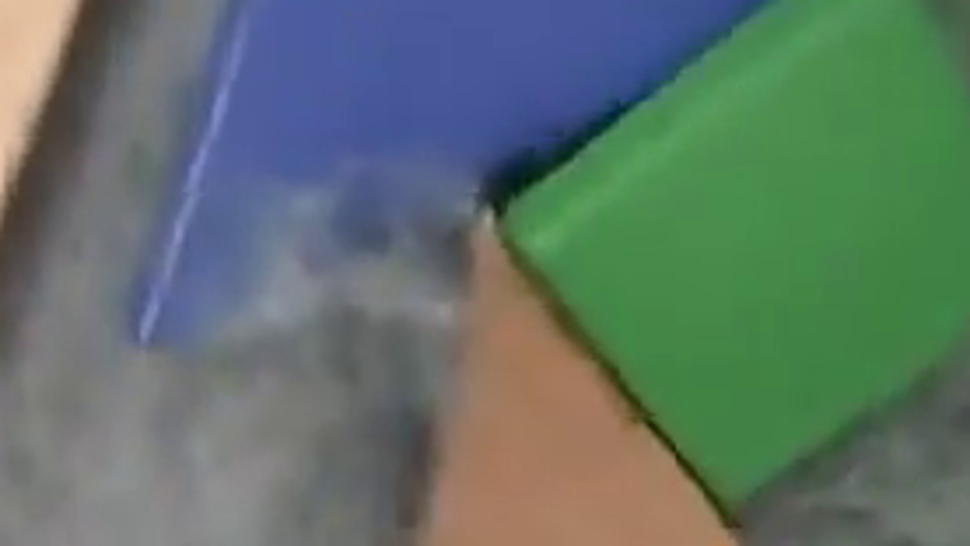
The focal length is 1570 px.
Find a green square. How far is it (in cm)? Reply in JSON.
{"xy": [782, 215], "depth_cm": 12.8}
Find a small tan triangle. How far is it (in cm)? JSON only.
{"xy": [565, 481], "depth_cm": 13.8}
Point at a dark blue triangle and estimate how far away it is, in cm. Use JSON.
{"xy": [477, 12], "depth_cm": 12.6}
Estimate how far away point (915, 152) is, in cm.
12.7
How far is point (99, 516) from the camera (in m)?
0.15
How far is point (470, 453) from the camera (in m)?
0.14
